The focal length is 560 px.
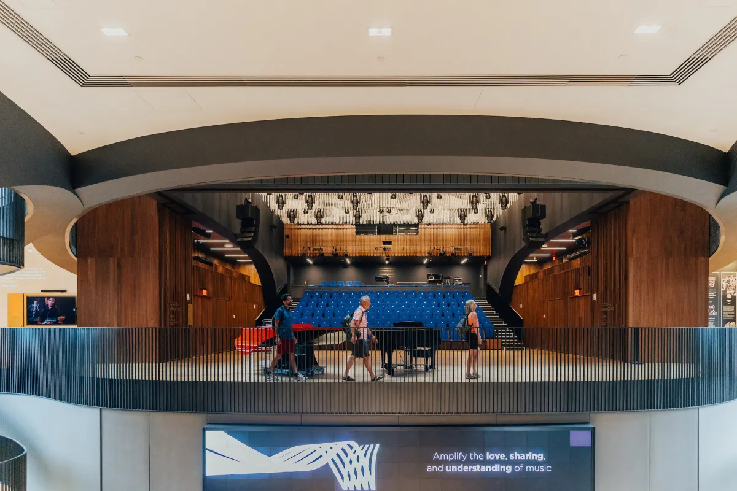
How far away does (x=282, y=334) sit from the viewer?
848 cm

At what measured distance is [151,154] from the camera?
331 inches

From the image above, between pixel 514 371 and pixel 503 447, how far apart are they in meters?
1.24

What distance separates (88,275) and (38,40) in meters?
7.10

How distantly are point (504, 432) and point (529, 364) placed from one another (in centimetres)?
111

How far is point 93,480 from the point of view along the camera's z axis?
8883 millimetres

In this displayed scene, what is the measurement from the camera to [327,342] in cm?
895

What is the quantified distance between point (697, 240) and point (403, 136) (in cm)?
745

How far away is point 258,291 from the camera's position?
2575 cm

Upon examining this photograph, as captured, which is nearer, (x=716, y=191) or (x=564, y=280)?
(x=716, y=191)

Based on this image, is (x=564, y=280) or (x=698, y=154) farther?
(x=564, y=280)

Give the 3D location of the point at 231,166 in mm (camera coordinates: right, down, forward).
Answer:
(-1973, -1139, 8117)

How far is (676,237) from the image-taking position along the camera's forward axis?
1162 cm

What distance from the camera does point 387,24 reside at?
5.49m

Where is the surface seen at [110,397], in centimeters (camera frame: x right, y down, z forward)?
(-402, 237, 877)

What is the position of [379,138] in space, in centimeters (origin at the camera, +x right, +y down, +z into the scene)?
(15, -151, 791)

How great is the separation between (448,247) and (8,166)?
17.2 metres

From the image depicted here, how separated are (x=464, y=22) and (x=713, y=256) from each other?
9.09 meters

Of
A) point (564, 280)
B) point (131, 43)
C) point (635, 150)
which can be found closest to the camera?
point (131, 43)

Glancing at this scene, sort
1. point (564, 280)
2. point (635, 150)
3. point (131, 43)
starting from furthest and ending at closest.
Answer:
point (564, 280) → point (635, 150) → point (131, 43)

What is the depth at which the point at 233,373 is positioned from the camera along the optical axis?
860 centimetres

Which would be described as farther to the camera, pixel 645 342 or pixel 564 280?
pixel 564 280

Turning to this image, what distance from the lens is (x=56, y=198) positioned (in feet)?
28.1
